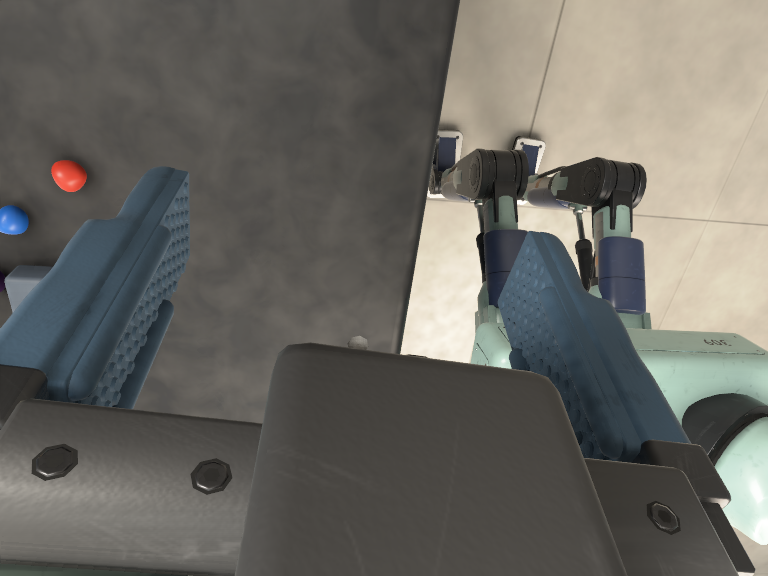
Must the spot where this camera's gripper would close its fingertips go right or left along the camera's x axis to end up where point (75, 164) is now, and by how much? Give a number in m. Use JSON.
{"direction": "left", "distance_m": 0.236}

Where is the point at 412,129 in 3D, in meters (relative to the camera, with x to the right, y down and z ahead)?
(0.024, -0.132, 0.448)

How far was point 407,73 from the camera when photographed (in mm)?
425

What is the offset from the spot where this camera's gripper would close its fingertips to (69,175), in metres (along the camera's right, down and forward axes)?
(-0.237, -0.074, 0.261)

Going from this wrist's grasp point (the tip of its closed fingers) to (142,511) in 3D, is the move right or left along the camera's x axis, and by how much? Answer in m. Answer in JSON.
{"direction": "left", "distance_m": 0.020}

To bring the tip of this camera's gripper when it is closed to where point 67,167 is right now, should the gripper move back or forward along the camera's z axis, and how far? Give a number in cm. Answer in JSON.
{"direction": "forward", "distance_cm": 26.1}

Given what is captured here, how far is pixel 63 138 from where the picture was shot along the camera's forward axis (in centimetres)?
42.4

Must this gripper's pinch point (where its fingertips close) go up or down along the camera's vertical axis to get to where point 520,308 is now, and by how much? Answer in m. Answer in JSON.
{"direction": "down", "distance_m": 0.019}

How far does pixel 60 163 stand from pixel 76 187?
21 millimetres

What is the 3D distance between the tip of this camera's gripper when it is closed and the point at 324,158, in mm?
314

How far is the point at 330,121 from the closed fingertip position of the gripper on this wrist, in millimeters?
308

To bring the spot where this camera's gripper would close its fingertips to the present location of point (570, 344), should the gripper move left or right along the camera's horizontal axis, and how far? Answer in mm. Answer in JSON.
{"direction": "right", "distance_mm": 49}

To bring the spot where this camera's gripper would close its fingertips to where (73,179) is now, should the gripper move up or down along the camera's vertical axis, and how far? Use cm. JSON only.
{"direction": "up", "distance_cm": 7.1}

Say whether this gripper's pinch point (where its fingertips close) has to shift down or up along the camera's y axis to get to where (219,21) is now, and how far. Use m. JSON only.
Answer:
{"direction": "up", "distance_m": 0.181}

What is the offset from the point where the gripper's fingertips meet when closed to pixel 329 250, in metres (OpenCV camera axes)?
(-0.043, -0.021, 0.340)

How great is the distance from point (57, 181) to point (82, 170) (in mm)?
20

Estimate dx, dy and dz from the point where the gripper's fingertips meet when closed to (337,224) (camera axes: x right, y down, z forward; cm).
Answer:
(-3.4, -4.4, 32.8)

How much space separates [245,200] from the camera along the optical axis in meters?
0.465

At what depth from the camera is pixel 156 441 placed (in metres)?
0.067
